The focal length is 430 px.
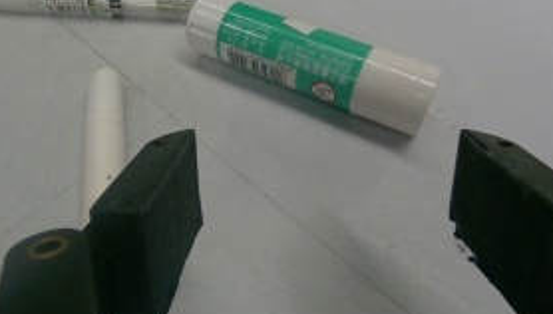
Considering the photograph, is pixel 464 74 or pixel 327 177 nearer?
pixel 327 177

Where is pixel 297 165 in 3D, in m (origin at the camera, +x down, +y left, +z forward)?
(0.003, -0.007, 0.153)

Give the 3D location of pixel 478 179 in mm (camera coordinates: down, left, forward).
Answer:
(5, -41, 87)

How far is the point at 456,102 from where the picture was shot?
17.0 cm

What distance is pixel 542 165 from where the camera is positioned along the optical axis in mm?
78

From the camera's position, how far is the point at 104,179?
0.14 meters

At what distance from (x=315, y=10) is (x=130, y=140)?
4.15 inches

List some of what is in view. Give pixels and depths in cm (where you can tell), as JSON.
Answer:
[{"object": "white stick", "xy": [104, 122], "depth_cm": 15.0}, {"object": "green-and-white glue stick", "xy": [315, 62], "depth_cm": 15.3}, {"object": "clear pen", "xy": [54, 0]}]

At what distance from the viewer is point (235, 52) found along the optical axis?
164mm

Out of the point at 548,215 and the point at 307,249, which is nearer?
the point at 548,215

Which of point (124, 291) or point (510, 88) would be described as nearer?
point (124, 291)

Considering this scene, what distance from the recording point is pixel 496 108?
0.554 feet

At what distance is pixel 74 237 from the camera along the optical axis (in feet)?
0.23

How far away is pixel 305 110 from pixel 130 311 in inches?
4.37

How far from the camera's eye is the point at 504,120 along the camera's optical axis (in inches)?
6.51

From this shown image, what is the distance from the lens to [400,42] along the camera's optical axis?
190 millimetres

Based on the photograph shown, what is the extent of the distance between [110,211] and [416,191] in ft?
0.36

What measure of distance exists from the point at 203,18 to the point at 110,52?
48 millimetres
